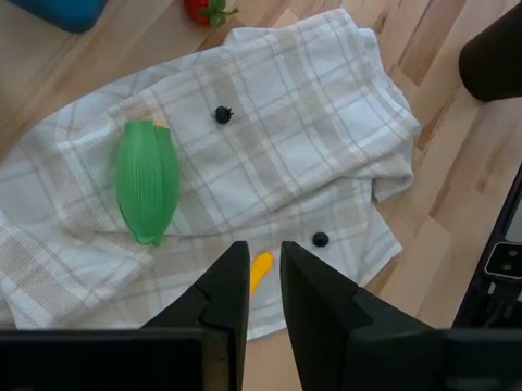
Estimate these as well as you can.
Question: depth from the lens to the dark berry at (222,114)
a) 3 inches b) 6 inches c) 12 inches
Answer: c) 12 inches

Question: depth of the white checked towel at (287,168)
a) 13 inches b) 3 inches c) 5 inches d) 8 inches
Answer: a) 13 inches

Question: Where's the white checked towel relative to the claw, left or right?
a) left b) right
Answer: b) right

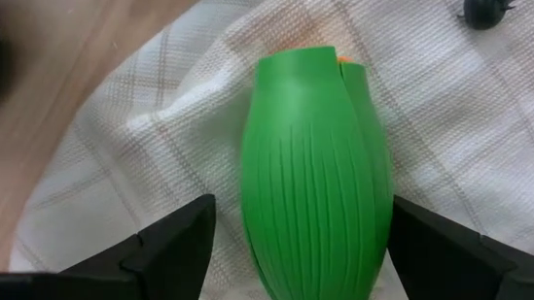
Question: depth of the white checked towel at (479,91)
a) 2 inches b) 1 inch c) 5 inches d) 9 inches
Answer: c) 5 inches

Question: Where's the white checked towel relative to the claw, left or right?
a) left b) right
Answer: b) right

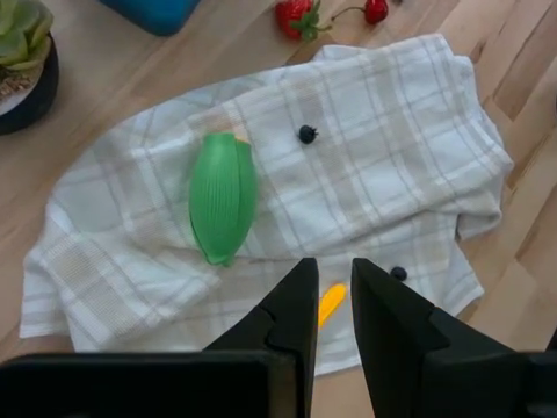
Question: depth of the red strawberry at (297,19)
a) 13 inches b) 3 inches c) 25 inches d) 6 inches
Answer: a) 13 inches

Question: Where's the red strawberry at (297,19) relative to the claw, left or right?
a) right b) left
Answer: b) left

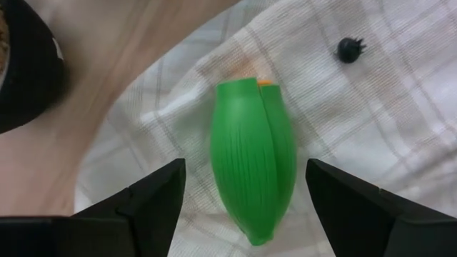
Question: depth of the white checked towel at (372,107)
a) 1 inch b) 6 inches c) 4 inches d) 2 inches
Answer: b) 6 inches

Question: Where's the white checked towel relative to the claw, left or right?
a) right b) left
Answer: a) right

